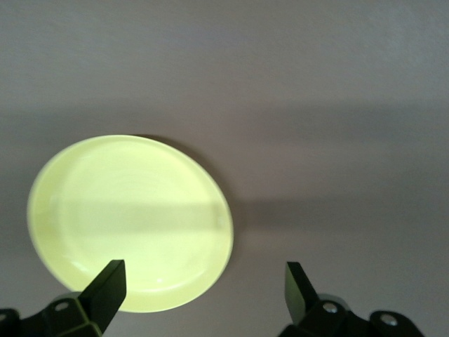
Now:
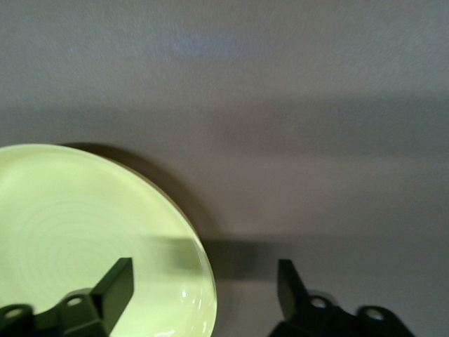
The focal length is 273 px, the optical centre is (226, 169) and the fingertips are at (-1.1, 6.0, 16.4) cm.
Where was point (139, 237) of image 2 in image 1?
[180, 200]
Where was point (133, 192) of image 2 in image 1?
[178, 168]
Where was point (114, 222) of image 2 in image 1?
[162, 190]
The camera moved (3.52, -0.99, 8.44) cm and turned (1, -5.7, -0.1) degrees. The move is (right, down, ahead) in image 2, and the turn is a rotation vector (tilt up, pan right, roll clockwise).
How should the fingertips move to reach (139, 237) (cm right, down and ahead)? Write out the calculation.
Match in image 1: (180, 200)
Lens distortion: small
Corrected for the turn = (180, 200) rotated by (-1, 5.7, 0.1) degrees = (207, 204)
Disparity in x = 207 - 139 = 68 px
Pixels from centre = 207 - 226 = -19 px
Depth = (focal length · move right - pixels from centre · move ahead) / disparity = (273 · 3.52 - (-19) · 8.44) / 68 = (960.96 - (-160.36)) / 68 = 1121.32 / 68 = 16.5 cm
Right of the camera = (x - centre x) · depth / focal length = (139 - 226) · 16.5 / 273 = -5.3 cm
Down from the camera = (y - centre y) · depth / focal length = (237 - 169) · 16.5 / 273 = 4.1 cm
Offset = (right, down, depth) - fingertips = (-5.3, 4.1, 16.5) - (-1.1, 6.0, 16.4) = (-4.2, -1.9, 0.1) cm
Between the fingers? no
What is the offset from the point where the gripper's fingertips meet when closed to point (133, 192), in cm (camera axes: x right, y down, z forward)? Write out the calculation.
Match in image 1: (178, 168)
Lens distortion: small
Corrected for the turn = (178, 168) rotated by (-1, 5.7, 0.1) degrees = (206, 173)
Disparity in x = 206 - 133 = 73 px
Pixels from centre = 206 - 226 = -20 px
Depth = (focal length · move right - pixels from centre · move ahead) / disparity = (273 · 3.52 - (-20) · 8.44) / 73 = (960.96 - (-168.8)) / 73 = 1129.76 / 73 = 15.5 cm
Right of the camera = (x - centre x) · depth / focal length = (133 - 226) · 15.5 / 273 = -5.3 cm
Down from the camera = (y - centre y) · depth / focal length = (192 - 169) · 15.5 / 273 = 1.3 cm
Offset = (right, down, depth) - fingertips = (-5.3, 1.3, 15.5) - (-1.1, 6.0, 16.4) = (-4.2, -4.7, -0.9) cm
Between the fingers? no
